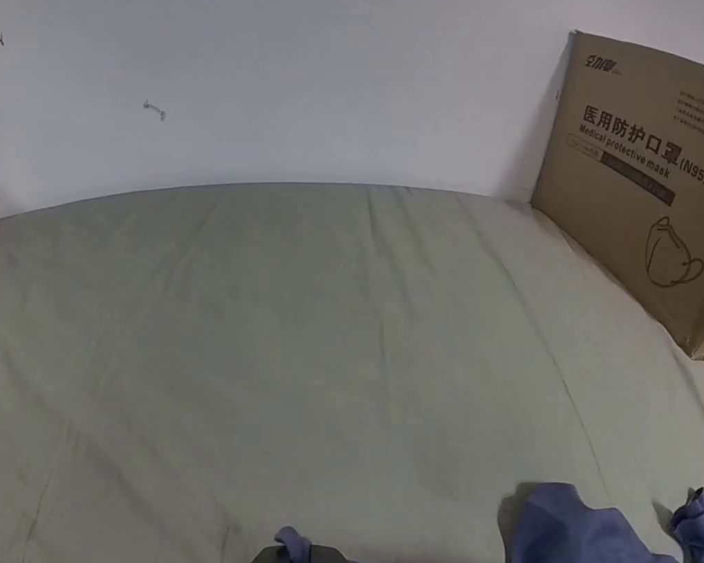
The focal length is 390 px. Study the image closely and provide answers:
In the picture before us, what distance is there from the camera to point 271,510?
23.8cm

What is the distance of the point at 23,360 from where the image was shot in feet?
1.036

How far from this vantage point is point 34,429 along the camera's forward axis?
0.825ft

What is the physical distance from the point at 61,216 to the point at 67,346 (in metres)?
0.449

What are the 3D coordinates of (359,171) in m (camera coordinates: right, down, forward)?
(0.022, -0.253, 0.891)

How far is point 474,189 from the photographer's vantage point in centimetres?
98.4

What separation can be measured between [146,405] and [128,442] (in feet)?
0.135

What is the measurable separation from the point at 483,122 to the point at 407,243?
0.477m

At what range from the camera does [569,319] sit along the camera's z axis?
0.527 metres

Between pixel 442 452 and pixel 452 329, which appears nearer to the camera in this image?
pixel 442 452

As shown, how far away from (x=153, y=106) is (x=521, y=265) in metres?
0.746

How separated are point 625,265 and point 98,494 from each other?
936 millimetres

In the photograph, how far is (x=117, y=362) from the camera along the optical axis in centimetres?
33.6

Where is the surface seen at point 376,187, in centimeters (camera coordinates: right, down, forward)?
(5.5, -20.6, 85.8)

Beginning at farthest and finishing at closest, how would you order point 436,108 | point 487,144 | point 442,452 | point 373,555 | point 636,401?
point 487,144, point 436,108, point 636,401, point 442,452, point 373,555

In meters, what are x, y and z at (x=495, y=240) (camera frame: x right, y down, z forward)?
(0.267, -0.086, 0.717)

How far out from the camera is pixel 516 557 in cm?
22.5

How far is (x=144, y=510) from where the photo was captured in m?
0.217

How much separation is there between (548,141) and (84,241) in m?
1.069

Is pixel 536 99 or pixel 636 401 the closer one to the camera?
pixel 636 401

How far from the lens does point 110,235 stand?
1.850 feet

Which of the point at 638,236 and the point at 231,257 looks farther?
the point at 638,236

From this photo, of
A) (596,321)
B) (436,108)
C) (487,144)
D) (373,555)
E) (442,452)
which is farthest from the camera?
(487,144)
